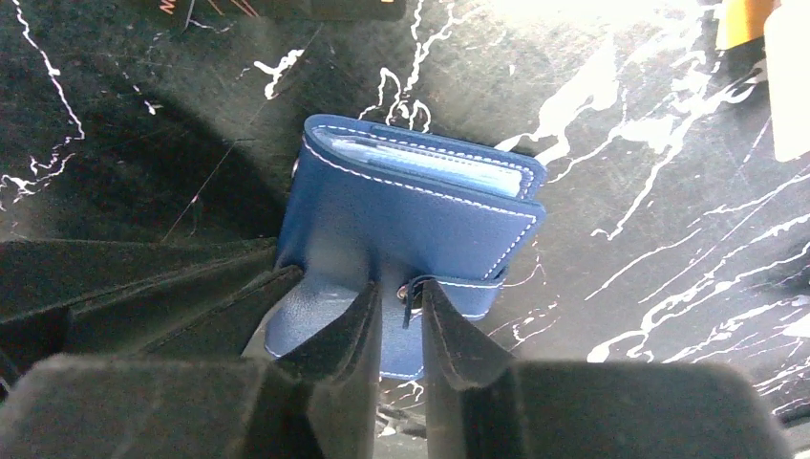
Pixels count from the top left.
[request] pointing line of jaws within 23 millimetres of the wallet at <415, 209>
(Y/N)
[reply] N
